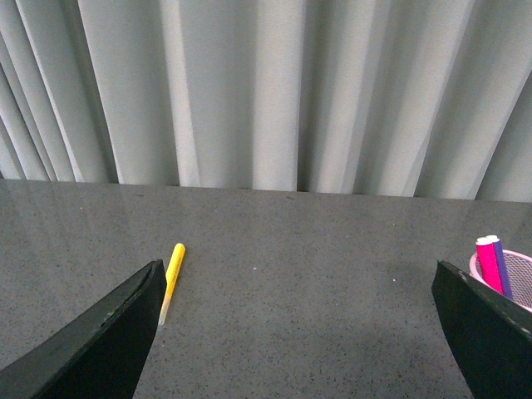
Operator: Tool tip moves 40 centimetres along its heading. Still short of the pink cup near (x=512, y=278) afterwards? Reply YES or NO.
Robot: NO
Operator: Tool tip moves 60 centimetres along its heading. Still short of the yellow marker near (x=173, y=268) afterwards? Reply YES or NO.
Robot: NO
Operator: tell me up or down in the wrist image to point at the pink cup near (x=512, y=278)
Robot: down
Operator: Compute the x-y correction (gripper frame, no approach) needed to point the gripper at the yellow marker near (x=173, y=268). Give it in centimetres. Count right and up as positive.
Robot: [-13.3, -22.8]
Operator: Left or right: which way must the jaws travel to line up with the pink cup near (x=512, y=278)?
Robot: right
